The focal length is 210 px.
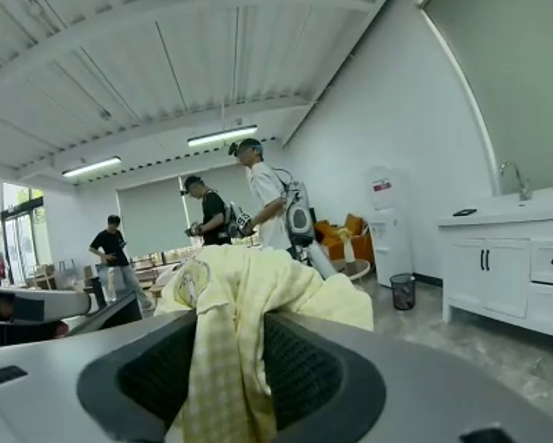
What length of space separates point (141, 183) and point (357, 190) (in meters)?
4.17

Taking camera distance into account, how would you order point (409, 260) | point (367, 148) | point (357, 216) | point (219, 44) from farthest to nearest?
point (357, 216) > point (367, 148) > point (409, 260) > point (219, 44)

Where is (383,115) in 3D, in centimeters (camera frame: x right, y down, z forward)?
(118.6, -110.9, 204.6)

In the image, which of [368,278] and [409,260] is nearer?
[409,260]

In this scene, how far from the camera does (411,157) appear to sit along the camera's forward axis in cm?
189.7

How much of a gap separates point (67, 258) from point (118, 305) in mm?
4641

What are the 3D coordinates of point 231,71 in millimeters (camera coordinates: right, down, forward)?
(-473, -1784, 2102)

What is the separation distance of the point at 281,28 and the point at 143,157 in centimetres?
339.6

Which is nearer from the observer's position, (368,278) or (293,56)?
(293,56)

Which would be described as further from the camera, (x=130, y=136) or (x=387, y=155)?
(x=130, y=136)

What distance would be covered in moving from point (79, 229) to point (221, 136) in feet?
13.14

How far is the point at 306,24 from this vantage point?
65.21 inches

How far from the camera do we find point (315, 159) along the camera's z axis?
11.754 ft

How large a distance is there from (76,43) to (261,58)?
187.4 cm

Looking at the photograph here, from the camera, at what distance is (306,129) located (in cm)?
357.8

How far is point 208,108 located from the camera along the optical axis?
2712 mm

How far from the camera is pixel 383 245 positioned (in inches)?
85.18

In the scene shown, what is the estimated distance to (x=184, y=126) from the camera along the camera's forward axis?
2.66 metres

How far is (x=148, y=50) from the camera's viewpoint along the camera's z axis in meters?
1.37

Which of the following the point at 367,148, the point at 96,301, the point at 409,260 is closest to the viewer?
the point at 96,301

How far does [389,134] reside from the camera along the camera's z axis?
81.43 inches

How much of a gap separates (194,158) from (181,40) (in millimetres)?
2903

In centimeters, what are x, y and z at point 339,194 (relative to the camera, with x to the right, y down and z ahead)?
(97.3, -40.7, 321.7)
